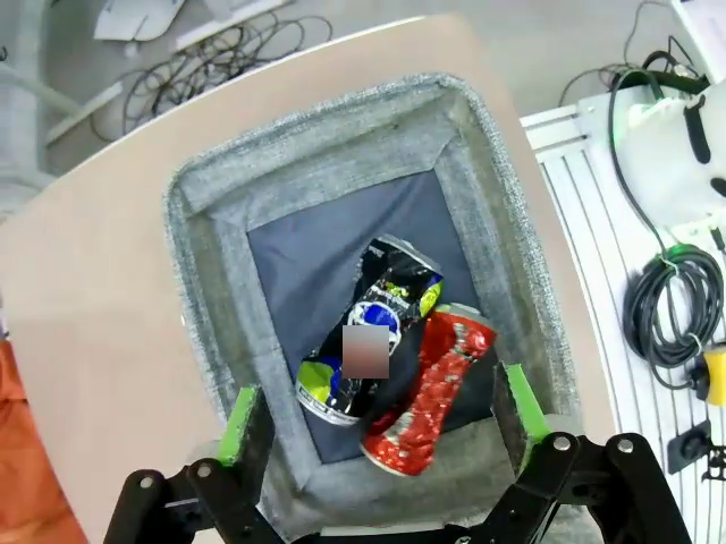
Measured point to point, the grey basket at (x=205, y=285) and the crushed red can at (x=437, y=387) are 0.176 metres apart.
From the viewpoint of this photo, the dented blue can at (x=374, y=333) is 0.272 metres away.
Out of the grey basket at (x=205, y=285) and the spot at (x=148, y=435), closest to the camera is the grey basket at (x=205, y=285).
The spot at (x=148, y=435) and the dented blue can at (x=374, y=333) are 0.253 metres apart.
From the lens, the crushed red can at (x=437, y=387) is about 0.266 metres away.
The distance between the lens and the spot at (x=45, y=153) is 1.242 metres.
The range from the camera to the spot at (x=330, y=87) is 0.330 metres.
